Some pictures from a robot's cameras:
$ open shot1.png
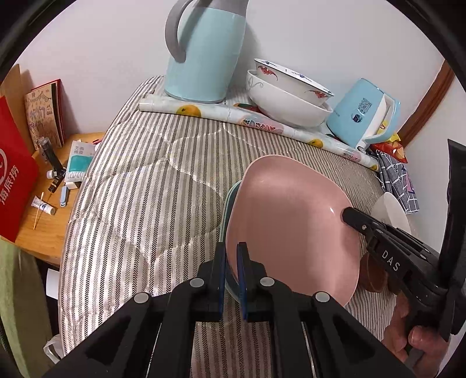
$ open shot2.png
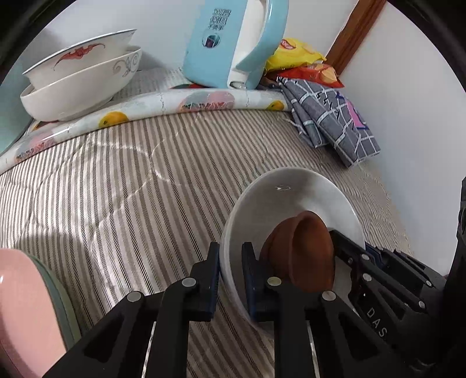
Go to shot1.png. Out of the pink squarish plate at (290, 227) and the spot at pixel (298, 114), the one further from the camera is the spot at pixel (298, 114).
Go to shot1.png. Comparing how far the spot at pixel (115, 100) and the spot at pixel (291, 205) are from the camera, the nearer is the spot at pixel (291, 205).
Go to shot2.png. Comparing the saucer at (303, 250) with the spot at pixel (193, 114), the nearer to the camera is the saucer at (303, 250).
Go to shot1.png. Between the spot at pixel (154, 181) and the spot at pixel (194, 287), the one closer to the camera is the spot at pixel (194, 287).
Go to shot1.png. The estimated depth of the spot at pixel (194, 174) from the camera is 209 millimetres.
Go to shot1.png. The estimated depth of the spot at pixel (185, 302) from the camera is 63 millimetres.
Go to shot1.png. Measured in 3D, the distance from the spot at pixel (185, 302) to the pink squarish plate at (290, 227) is 133 millimetres.
